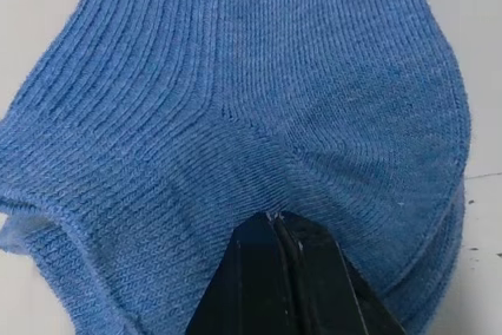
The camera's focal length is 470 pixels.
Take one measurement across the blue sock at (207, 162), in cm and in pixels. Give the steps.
Actual span ≈ 9.5 cm
Edges: (2, 212), (465, 101)
Apparent span = √((465 - 2)² + (212 - 101)²) = 476 px
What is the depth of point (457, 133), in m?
0.092
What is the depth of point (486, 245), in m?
0.090
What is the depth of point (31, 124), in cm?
9.9
